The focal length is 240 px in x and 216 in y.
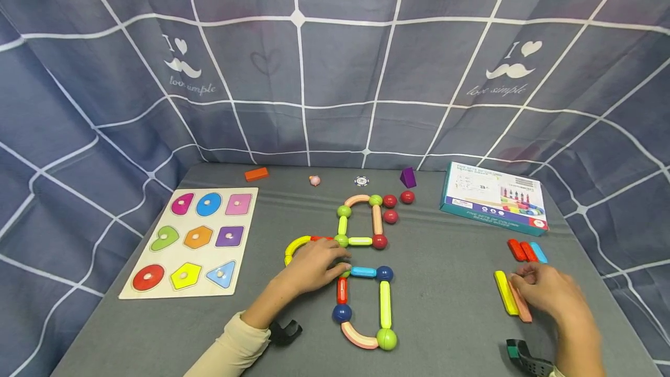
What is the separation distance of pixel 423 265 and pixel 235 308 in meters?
0.39

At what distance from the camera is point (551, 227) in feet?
1.89

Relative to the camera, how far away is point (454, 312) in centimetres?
45.6

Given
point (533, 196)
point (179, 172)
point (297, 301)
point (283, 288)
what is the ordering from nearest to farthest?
point (283, 288) → point (297, 301) → point (533, 196) → point (179, 172)

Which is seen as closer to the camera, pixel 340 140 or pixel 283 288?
pixel 283 288

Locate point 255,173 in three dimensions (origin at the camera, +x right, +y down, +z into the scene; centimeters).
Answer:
(-23.2, -4.5, 68.2)

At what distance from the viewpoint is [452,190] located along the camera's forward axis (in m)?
0.60

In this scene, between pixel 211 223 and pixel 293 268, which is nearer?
pixel 293 268

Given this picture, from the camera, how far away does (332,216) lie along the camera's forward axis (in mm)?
590

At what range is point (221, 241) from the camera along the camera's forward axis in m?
0.55

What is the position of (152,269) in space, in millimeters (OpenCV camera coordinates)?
(-388, 189, 504)

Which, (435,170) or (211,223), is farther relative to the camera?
(435,170)

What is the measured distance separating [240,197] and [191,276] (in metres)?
0.23

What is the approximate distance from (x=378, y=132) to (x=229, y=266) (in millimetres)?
476

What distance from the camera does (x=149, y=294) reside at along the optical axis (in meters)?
0.47

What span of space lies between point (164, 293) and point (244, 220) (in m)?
0.21

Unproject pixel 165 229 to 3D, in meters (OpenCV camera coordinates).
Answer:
(-0.406, 0.108, 0.570)

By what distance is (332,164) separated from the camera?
0.71m

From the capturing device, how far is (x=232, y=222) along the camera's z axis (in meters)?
0.58

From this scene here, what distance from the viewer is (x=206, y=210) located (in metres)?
0.60

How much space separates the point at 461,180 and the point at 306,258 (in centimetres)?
45.1

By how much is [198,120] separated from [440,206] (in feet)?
2.08

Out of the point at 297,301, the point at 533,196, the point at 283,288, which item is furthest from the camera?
the point at 533,196
